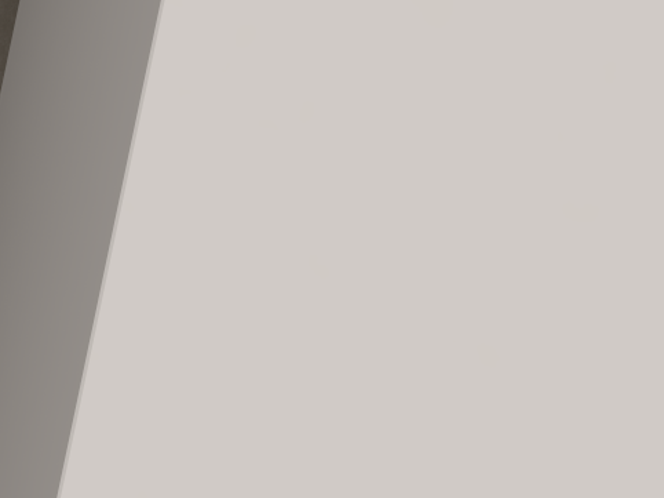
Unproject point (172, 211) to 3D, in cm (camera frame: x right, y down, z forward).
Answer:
(-8, -2, 61)

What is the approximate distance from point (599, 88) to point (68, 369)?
33 cm

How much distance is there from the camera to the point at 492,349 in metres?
0.68

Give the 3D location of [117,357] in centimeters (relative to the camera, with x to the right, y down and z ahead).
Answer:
(-11, 5, 59)

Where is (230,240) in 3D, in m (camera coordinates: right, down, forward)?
(-0.05, 0.00, 0.62)

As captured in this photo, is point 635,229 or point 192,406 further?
point 635,229

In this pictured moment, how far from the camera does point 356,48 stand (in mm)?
646

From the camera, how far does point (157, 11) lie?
1.99ft

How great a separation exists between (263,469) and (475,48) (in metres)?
0.25

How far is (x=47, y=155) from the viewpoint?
823 millimetres

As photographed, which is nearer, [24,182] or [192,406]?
[192,406]

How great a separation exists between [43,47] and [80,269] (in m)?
0.36

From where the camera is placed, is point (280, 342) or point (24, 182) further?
point (24, 182)

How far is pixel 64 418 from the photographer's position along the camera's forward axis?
61 centimetres

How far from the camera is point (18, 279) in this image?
2.71 feet

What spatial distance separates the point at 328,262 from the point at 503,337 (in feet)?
0.37

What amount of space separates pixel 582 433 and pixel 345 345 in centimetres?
16

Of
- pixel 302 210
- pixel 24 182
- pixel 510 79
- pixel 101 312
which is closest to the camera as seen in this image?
pixel 101 312

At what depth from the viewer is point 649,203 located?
719 mm

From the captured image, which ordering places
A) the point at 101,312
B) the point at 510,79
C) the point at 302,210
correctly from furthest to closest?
the point at 510,79 → the point at 302,210 → the point at 101,312

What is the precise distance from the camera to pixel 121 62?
2.17 feet

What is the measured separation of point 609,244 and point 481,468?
5.7 inches

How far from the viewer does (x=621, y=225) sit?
711 mm
